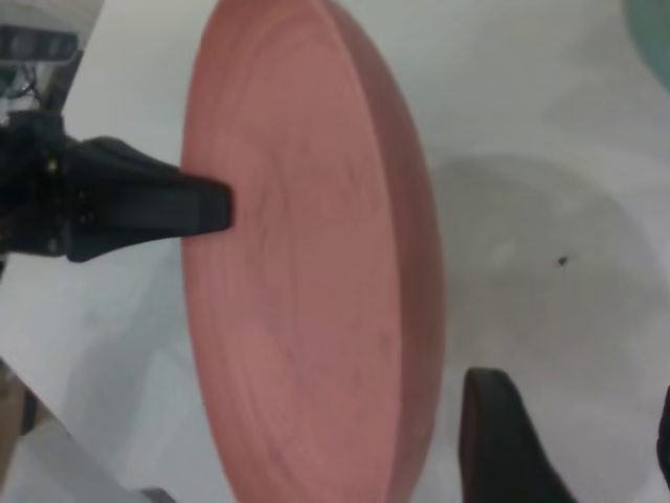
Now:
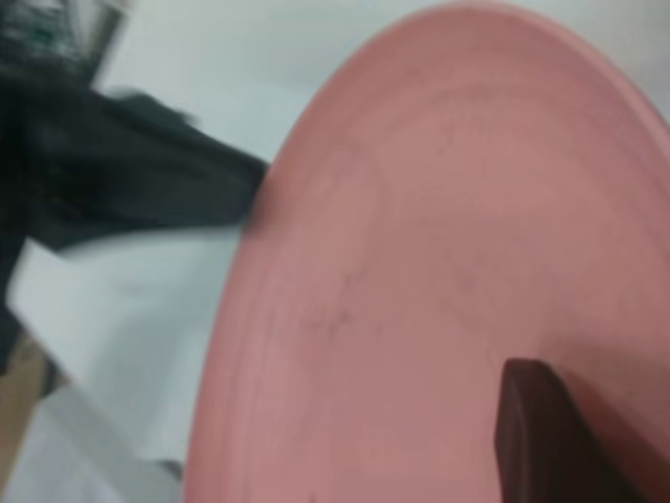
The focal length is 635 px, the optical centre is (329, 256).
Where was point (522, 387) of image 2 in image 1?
on the gripper
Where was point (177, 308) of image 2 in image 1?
[145, 333]
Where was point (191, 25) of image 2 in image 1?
[154, 57]
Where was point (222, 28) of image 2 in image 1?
[184, 60]
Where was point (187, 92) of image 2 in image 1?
[152, 122]
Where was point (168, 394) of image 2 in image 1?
[137, 418]
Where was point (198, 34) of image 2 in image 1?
[161, 65]
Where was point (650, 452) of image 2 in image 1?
on the gripper
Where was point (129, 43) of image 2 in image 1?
[93, 75]
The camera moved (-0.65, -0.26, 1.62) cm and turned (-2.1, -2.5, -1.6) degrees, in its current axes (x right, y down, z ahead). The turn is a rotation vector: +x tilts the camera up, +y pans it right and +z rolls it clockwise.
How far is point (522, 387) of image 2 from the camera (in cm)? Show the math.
Same point in image 1: it moves with the camera, so can't triangulate
Depth by eye ≈ 11.4 cm
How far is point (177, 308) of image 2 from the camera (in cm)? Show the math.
Same point in image 1: (145, 333)
Lens distortion: small
Without the rotation = (145, 333) rotated by (2.1, 2.5, 1.6) degrees = (174, 304)
Disparity in y = 304 − 308 = -4 px, too small to triangulate
Depth by eye ≈ 50.4 cm
